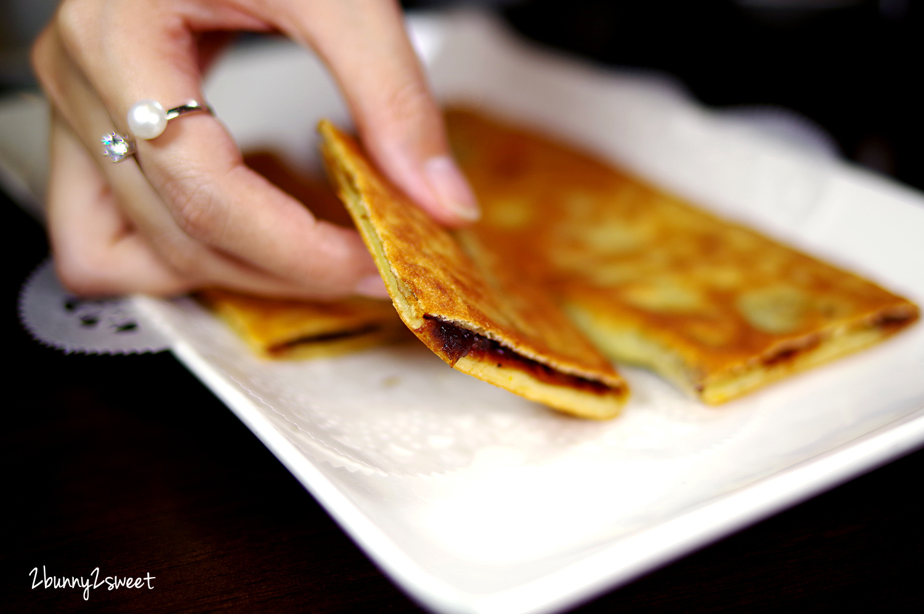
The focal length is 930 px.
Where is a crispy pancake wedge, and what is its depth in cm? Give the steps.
Position in the image: (665, 269)
Opposite edges: (451, 140), (865, 346)
Size in pixels = √((865 - 451)² + (346 - 140)²) = 462 px
True size ≈ 12.3 cm
Distance from the camera = focal length × true size / size in pixels = 930 × 12.3 / 462 = 24.8 cm
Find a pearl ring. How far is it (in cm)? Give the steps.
Position in the image: (145, 125)
Opposite edges: (103, 149), (192, 100)
Size in pixels = √((192 - 103)² + (149 - 100)²) = 102 px
True size ≈ 2.1 cm
Distance from the camera = focal length × true size / size in pixels = 930 × 2.1 / 102 = 19.1 cm
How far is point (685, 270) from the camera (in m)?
0.251
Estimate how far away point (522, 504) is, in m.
0.181
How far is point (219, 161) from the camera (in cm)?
19.5
